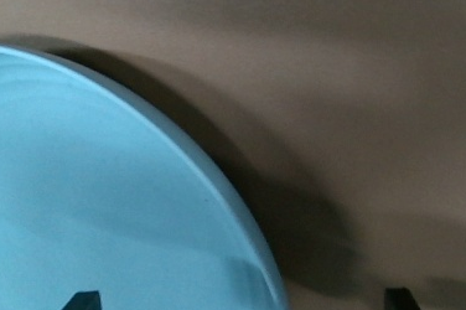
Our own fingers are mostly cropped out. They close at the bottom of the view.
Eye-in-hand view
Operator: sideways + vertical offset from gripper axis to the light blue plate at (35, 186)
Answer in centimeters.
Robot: 8.8 left, 2.9 up
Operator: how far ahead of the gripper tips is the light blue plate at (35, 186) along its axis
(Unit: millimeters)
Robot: 36
